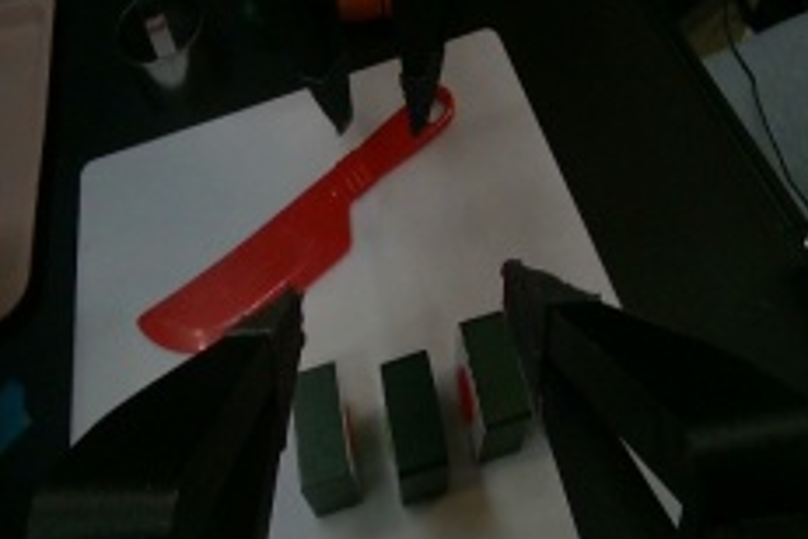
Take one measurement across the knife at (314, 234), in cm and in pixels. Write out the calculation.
Real span ≈ 3.6 cm
Endpoints: (291, 205), (334, 260)
Span in the image = √((334 - 291)² + (260 - 205)²) = 70 px
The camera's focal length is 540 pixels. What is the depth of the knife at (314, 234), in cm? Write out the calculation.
Distance from the camera = focal length · real span / span in the image = 540 · 3.6 / 70 = 27.8 cm
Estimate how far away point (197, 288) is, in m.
0.282
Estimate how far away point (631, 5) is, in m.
0.360
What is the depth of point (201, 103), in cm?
34.1
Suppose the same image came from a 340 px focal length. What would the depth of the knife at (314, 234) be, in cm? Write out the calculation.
Distance from the camera = focal length · real span / span in the image = 340 · 3.6 / 70 = 17.5 cm
